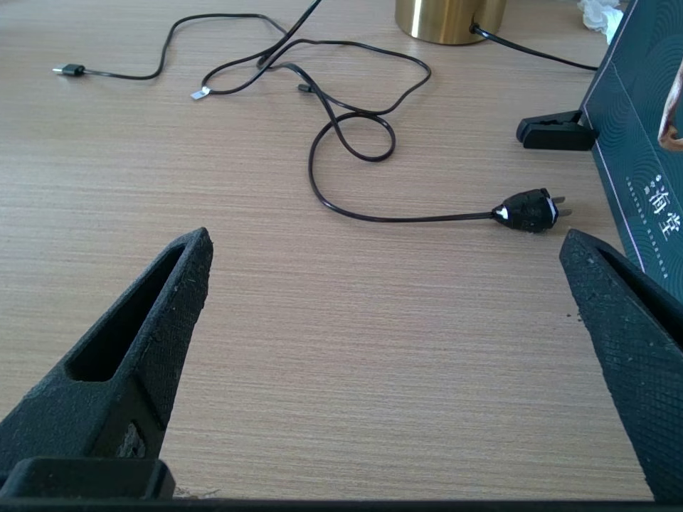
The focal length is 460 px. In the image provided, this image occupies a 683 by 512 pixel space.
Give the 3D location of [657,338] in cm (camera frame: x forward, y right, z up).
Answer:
(8.2, 5.8, -1.5)

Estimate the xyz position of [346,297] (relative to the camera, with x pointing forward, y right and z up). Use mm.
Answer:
(312, 4, -28)

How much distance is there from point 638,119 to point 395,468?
296 mm

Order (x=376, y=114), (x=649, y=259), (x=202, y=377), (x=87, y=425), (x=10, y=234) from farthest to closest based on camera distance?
(x=376, y=114), (x=10, y=234), (x=649, y=259), (x=202, y=377), (x=87, y=425)

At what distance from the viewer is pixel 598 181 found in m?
0.376

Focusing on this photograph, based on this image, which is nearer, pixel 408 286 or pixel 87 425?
pixel 87 425

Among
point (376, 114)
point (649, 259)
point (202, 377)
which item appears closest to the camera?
point (202, 377)

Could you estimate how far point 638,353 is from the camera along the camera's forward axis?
8.7 centimetres

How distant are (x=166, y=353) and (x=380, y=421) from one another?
0.650ft

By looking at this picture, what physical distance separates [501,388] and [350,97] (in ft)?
0.976

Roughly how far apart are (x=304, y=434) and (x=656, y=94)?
12.59 inches

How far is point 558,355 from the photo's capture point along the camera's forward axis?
0.287 m

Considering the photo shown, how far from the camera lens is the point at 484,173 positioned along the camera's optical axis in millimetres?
379

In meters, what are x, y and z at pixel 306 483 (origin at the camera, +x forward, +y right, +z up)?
(0.245, -0.019, -0.122)

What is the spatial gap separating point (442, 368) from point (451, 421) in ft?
0.105

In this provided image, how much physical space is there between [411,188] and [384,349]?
0.141 metres

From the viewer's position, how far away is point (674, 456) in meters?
0.076

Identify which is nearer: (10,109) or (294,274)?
(294,274)

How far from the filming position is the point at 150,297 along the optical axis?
0.311 ft

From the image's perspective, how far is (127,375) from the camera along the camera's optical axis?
7.5 cm

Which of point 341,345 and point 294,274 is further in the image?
point 294,274

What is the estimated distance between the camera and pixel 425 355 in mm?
288

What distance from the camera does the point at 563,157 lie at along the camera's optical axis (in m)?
0.391
